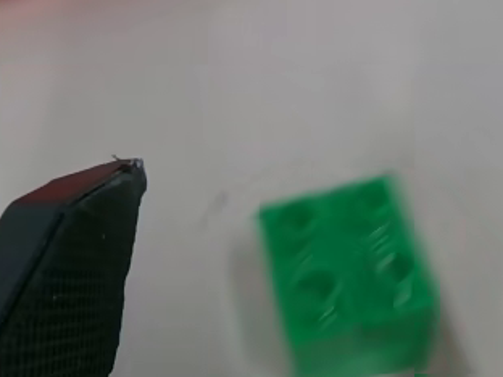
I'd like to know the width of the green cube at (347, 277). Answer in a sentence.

Side to side, the width of the green cube at (347, 277) is about 3 centimeters.

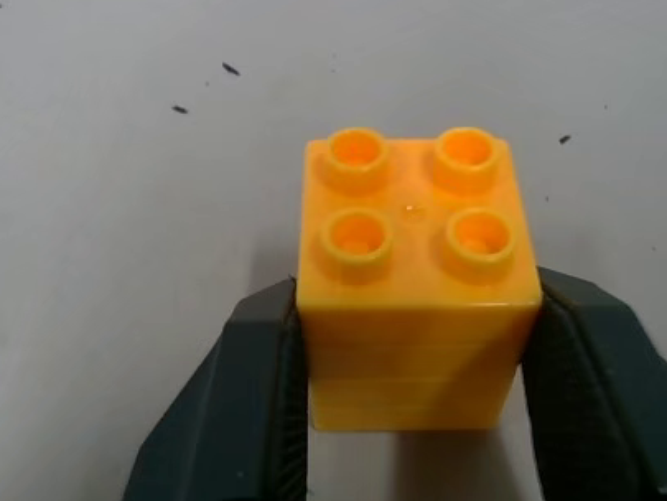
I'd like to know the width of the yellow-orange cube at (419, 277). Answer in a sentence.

Side to side, the width of the yellow-orange cube at (419, 277) is about 3 centimeters.

